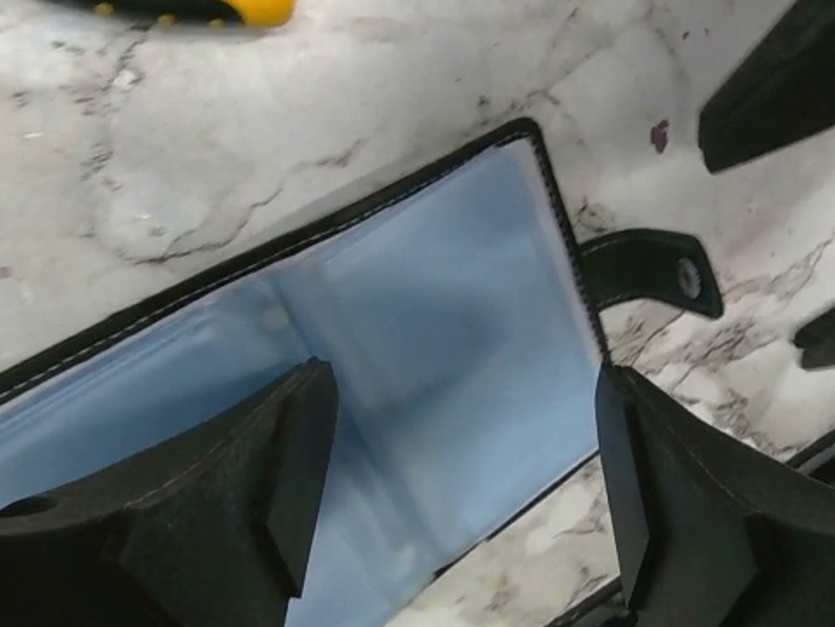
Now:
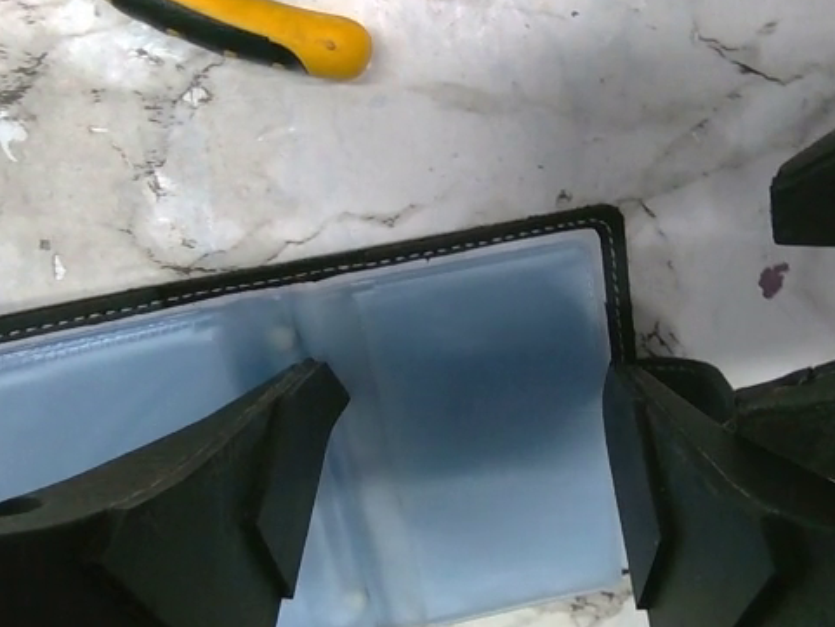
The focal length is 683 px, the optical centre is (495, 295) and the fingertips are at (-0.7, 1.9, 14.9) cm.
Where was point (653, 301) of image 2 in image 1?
[577, 178]
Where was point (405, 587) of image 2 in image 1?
[445, 518]
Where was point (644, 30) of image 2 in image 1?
out of view
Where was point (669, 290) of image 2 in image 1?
[586, 166]
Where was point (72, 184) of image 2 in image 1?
[17, 200]
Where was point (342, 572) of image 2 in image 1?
[389, 530]
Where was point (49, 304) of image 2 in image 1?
[33, 354]
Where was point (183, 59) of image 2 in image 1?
[103, 44]
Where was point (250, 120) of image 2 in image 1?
[187, 92]
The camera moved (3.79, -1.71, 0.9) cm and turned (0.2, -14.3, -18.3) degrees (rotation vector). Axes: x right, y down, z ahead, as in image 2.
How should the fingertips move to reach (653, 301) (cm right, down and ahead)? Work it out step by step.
Match in image 1: (577, 178)
Lens distortion: small
Corrected for the turn = (577, 178) rotated by (-0.2, 14.3, 18.3) degrees = (792, 235)
Parallax in x = 792 − 653 = 139 px
Pixels from centre = 792 − 495 = 297 px
Depth = (focal length × move right − pixels from centre × move ahead) / parallax = (683 × 3.79 − 297 × 0.9) / 139 = (2588.57 − 267.3) / 139 = 2321.27 / 139 = 16.7 cm
Right of the camera = (x − centre x) × depth / focal length = (653 − 495) × 16.7 / 683 = 3.9 cm
Down from the camera = (y − centre y) × depth / focal length = (301 − 295) × 16.7 / 683 = 0.1 cm
Offset = (right, down, depth) − fingertips = (3.9, 0.1, 16.7) − (-0.7, 1.9, 14.9) = (4.6, -1.8, 1.8) cm
If I closed now, would that point be between the fingertips? no
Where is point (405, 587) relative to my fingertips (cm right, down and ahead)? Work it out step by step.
Match in image 1: (445, 518)
Lens distortion: small
Corrected for the turn = (445, 518) rotated by (-0.2, 14.3, 18.3) degrees = (545, 521)
Parallax in x = 545 − 405 = 140 px
Pixels from centre = 545 − 495 = 50 px
Depth = (focal length × move right − pixels from centre × move ahead) / parallax = (683 × 3.79 − 50 × 0.9) / 140 = (2588.57 − 45) / 140 = 2543.57 / 140 = 18.2 cm
Right of the camera = (x − centre x) × depth / focal length = (405 − 495) × 18.2 / 683 = -2.4 cm
Down from the camera = (y − centre y) × depth / focal length = (587 − 295) × 18.2 / 683 = 7.8 cm
Offset = (right, down, depth) − fingertips = (-2.4, 7.8, 18.2) − (-0.7, 1.9, 14.9) = (-1.7, 5.9, 3.3) cm
If I closed now, would that point be between the fingertips? no
